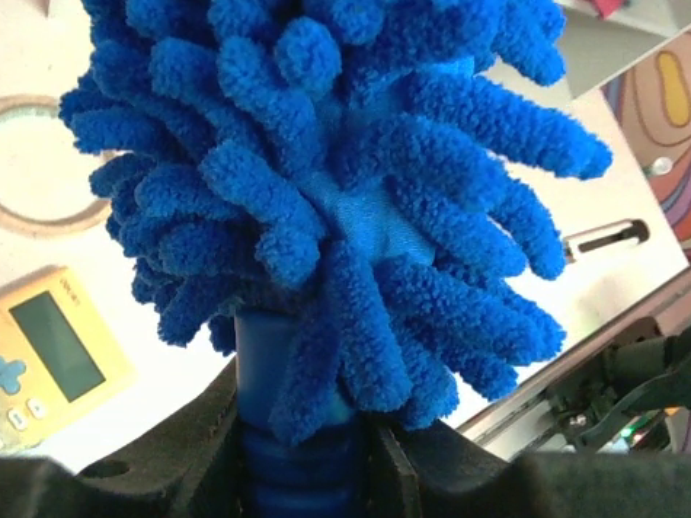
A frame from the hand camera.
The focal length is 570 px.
The range offset of the surface at (x=643, y=70) beyond the surface at (x=9, y=8) is 40.3 cm.
The estimated depth of the surface at (x=96, y=285) from the camera is 33.2 cm.
The surface at (x=643, y=70) lies at a distance from the surface at (x=166, y=60) of about 82.7 cm.
The estimated distance from the surface at (x=29, y=387) to the surface at (x=307, y=184) is 26.5 cm.
The surface at (x=96, y=285) and the surface at (x=9, y=8) are 19.2 cm apart.
Along the camera's viewing axis, the surface at (x=307, y=184) is 8.3 cm out.
